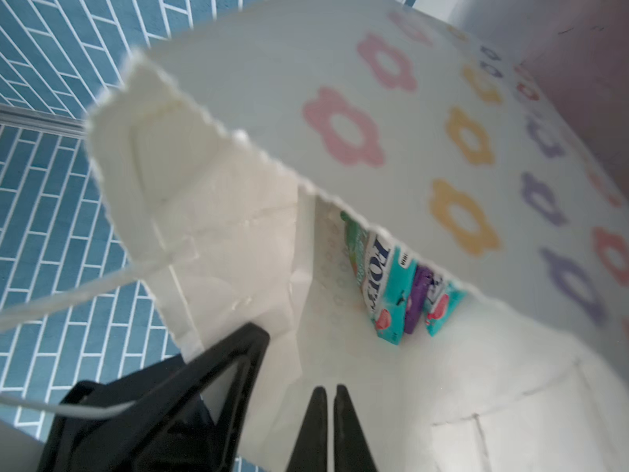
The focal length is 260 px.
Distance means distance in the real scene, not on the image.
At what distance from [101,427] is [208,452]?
1.82 inches

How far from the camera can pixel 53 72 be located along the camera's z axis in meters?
0.598

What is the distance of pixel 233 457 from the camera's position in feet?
0.379

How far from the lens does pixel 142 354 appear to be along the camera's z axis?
644mm

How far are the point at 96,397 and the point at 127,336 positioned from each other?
0.678 m

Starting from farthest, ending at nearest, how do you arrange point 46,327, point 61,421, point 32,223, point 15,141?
point 15,141
point 32,223
point 46,327
point 61,421

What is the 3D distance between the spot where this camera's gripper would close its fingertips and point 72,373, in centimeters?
77.5

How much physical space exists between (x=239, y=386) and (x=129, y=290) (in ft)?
2.311

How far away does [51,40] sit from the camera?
53.0 cm

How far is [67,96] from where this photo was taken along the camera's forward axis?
0.659m

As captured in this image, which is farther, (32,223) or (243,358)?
(32,223)

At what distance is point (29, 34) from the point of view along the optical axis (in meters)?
0.522

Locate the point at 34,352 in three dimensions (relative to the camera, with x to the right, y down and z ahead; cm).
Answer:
(-60.8, 23.7, 59.5)

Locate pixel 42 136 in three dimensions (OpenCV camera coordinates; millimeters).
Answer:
(-699, -238, 731)

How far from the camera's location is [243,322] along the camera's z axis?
0.114 meters

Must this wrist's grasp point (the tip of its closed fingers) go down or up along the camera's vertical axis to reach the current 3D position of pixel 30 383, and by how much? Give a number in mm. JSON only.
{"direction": "down", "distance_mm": 238}

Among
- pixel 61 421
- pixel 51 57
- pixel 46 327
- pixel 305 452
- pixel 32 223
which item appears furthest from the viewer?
pixel 32 223

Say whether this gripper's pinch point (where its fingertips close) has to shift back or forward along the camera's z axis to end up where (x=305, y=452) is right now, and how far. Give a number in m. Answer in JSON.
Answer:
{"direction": "back", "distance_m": 0.029}

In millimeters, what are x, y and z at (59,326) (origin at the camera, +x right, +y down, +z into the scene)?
(-575, 193, 620)

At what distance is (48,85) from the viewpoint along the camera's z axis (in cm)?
63.4

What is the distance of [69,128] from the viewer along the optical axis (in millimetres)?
736

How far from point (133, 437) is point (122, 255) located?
29.11 inches

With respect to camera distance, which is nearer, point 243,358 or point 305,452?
point 305,452

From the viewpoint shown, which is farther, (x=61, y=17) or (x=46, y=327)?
(x=46, y=327)

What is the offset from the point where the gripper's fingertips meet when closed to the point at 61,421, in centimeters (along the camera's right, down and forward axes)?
(-9.3, 0.7, 0.3)

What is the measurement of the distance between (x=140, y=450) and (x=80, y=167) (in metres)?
0.875
